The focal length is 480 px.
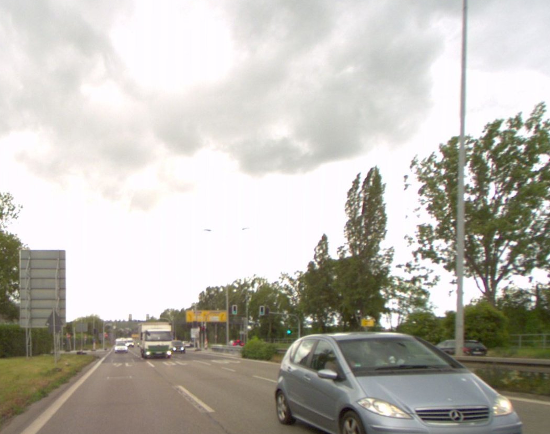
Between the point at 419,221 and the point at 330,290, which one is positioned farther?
the point at 330,290

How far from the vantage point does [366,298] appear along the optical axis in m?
60.0

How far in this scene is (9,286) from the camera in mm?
34371

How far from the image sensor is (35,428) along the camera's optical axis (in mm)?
7630

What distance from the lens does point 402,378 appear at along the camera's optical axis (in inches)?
279

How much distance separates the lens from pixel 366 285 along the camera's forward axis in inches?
2325

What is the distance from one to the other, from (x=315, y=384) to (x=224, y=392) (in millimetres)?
6824

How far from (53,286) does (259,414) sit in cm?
2622

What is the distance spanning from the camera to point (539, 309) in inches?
1959

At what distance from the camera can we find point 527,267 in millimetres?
47233

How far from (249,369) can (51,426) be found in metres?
14.7

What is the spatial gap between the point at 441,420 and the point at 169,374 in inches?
577

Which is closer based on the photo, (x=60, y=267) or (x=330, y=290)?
(x=60, y=267)

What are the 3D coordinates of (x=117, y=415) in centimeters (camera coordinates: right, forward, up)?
(-314, 897, -399)

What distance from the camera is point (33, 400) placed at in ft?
35.5

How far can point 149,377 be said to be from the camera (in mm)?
17822

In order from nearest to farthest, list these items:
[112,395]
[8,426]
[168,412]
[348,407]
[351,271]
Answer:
[348,407], [8,426], [168,412], [112,395], [351,271]

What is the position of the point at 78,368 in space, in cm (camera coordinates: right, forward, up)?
(-1044, 2352, -779)

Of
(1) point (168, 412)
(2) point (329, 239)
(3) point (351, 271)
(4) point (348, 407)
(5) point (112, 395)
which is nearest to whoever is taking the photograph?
(4) point (348, 407)

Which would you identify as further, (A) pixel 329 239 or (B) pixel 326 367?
(A) pixel 329 239

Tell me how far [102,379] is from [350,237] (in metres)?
45.9

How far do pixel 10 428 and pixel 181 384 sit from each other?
8000 millimetres

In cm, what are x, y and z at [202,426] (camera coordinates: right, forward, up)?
(-120, 807, -367)
